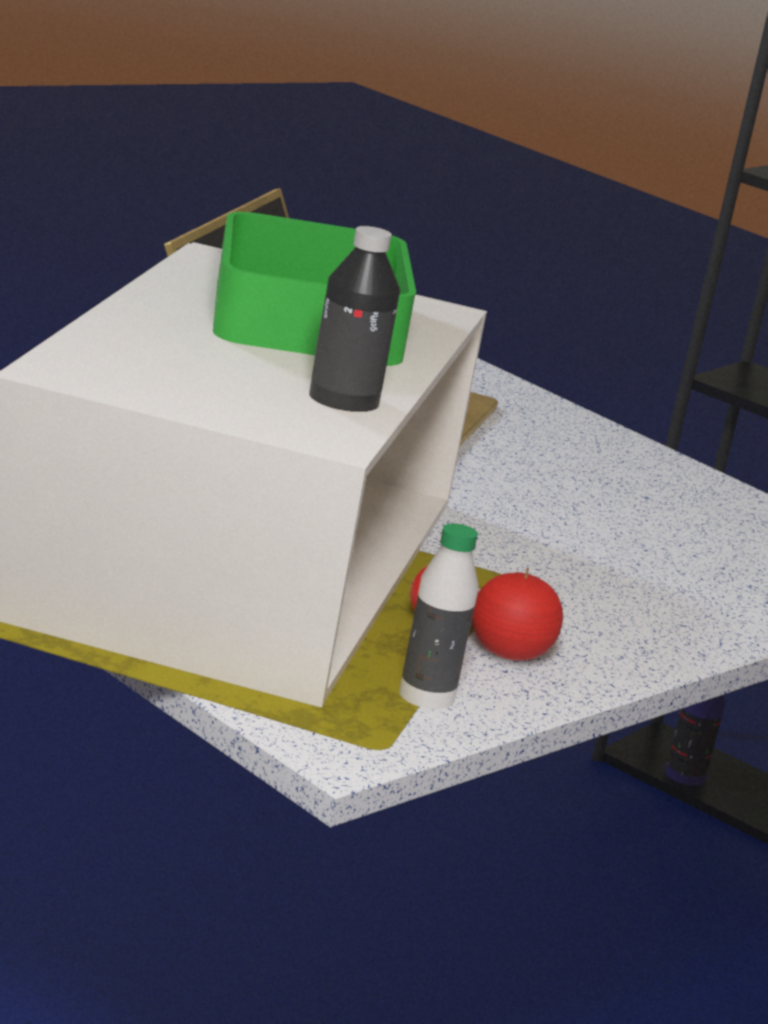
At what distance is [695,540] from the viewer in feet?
7.643

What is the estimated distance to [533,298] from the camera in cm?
581.7

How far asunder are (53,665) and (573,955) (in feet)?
3.204

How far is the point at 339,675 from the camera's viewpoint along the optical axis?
1.871 metres

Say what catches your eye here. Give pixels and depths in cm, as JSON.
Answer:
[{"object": "bin", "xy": [290, 301], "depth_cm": 196.6}]

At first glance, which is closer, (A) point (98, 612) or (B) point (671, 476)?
(A) point (98, 612)

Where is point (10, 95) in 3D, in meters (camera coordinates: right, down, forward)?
(-1.192, -1.329, 6.973)

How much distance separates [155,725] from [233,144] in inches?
154.12

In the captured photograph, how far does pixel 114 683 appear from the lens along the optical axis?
3.358 meters

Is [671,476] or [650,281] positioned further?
[650,281]

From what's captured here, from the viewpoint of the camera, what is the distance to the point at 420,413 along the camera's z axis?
2256mm

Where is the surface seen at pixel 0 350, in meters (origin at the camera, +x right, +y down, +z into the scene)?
(-0.823, -0.347, 4.691)

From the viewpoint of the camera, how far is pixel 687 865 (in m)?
3.144

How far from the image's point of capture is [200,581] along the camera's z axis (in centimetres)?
180.5

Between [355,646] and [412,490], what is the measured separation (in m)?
0.398

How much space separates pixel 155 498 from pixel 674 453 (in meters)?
0.957

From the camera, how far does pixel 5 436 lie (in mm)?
1802
